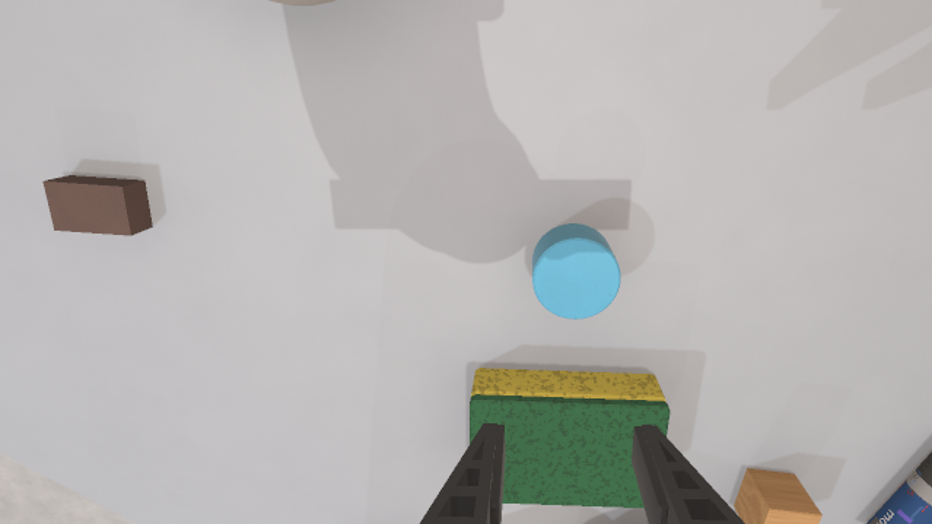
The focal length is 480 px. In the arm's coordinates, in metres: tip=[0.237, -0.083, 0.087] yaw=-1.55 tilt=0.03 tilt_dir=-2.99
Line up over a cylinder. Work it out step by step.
Cylinder: at (575, 272)
Spot straight below the gripper: (549, 274)
Gap right in the image ≈ 0.011 m
Gap up in the image ≈ 0.001 m
Image right, in the arm's axes = (cos(yaw), sin(yaw)) = (cos(-1.55), sin(-1.55)) = (0.021, -1.000)
Image up, in the arm's axes = (-sin(yaw), cos(yaw)) = (1.000, 0.021)
Move = gap right * image right + gap up * image up = 0.011 * (0.021, -1.000) + 0.001 * (1.000, 0.021) = (0.001, -0.011) m
Target = tip + move = (0.237, -0.083) + (0.001, -0.011) = (0.238, -0.094) m
Length of the move = sqrt(0.001^2 + (-0.011)^2) = 0.011 m
Lined up to begin with (within 0.02 m)? 0.011 < 0.02, so yes
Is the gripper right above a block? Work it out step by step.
Block: at (98, 205)
Spot straight below the gripper: (549, 274)
Gap right in the image ≈ -0.203 m
Gap up in the image ≈ 0.029 m
Image right, in the arm's axes = (cos(yaw), sin(yaw)) = (cos(-1.55), sin(-1.55)) = (0.021, -1.000)
Image up, in the arm's axes = (-sin(yaw), cos(yaw)) = (1.000, 0.021)
Move = gap right * image right + gap up * image up = -0.203 * (0.021, -1.000) + 0.029 * (1.000, 0.021) = (0.025, 0.204) m
Target = tip + move = (0.237, -0.083) + (0.025, 0.204) = (0.262, 0.121) m
Length of the move = sqrt(0.025^2 + 0.204^2) = 0.206 m
Lined up (within 0.02 m)? 0.206 >= 0.02, so no
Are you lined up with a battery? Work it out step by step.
Battery: at (925, 498)
Spot straight below the gripper: (549, 274)
Gap right in the image ≈ 0.202 m
Gap up in the image ≈ -0.132 m
Image right, in the arm's axes = (cos(yaw), sin(yaw)) = (cos(-1.55), sin(-1.55)) = (0.021, -1.000)
Image up, in the arm's axes = (-sin(yaw), cos(yaw)) = (1.000, 0.021)
Move = gap right * image right + gap up * image up = 0.202 * (0.021, -1.000) + (-0.132) * (1.000, 0.021) = (-0.128, -0.205) m
Target = tip + move = (0.237, -0.083) + (-0.128, -0.205) = (0.109, -0.288) m
Length of the move = sqrt((-0.128)^2 + (-0.205)^2) = 0.242 m
Lined up (within 0.02 m)? 0.242 >= 0.02, so no
